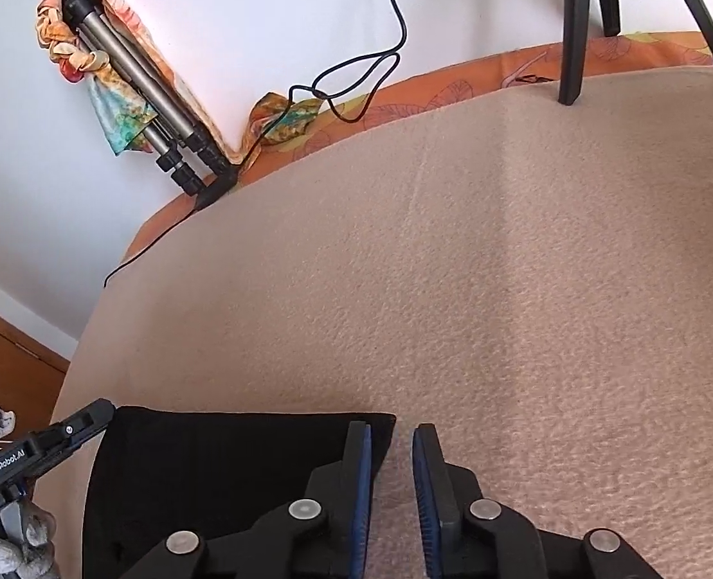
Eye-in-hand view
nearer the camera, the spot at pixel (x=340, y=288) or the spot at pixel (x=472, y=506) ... spot at pixel (x=472, y=506)
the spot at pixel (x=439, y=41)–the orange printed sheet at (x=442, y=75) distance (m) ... 0.04
